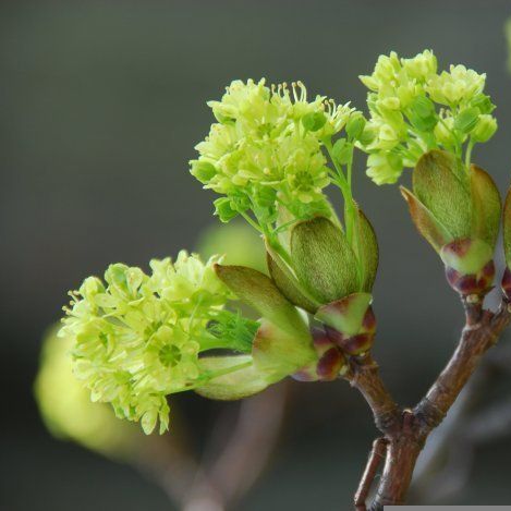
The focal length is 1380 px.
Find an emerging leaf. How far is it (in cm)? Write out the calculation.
Location: (263, 296)
Edges: (215, 265), (307, 333)
Span in pixels = √((307 - 215)² + (333 - 265)²) = 114 px
Physical span ≈ 2.2 cm
Distance = focal length × physical span / span in pixels = 1380 × 2.2 / 114 = 26.6 cm
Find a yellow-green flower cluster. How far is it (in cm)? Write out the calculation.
Location: (149, 335)
Edges: (77, 376), (226, 289)
Span in pixels = √((226 - 77)² + (376 - 289)²) = 173 px
Physical span ≈ 3.1 cm
Distance = focal length × physical span / span in pixels = 1380 × 3.1 / 173 = 24.7 cm
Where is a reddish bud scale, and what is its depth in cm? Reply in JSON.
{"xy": [325, 360], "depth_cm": 26.4}
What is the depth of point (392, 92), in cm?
25.5
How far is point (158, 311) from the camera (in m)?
0.249
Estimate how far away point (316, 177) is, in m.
0.248
